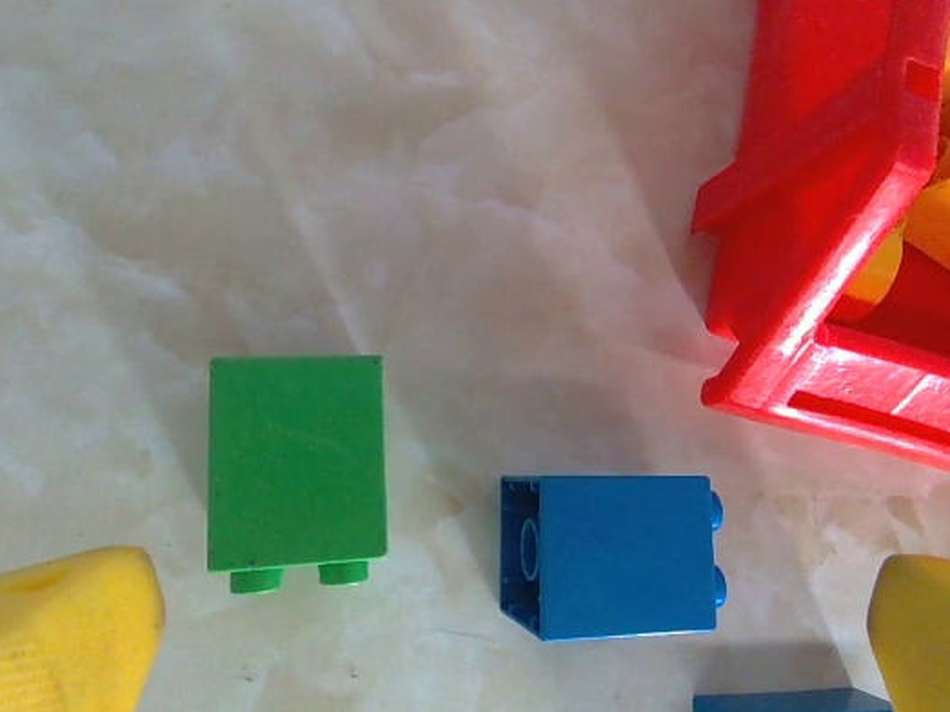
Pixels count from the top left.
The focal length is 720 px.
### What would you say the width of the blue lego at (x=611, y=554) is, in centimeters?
It measures about 3.1 cm.

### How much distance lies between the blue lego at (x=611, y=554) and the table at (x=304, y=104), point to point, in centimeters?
About 12.8 cm.

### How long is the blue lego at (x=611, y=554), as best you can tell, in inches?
Looks like 1.9 in.

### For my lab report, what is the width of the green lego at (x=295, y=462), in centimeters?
3.1 cm or so.

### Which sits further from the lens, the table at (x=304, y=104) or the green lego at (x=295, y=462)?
I'd go with the table.

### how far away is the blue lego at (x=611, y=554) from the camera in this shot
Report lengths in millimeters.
143 mm, roughly.

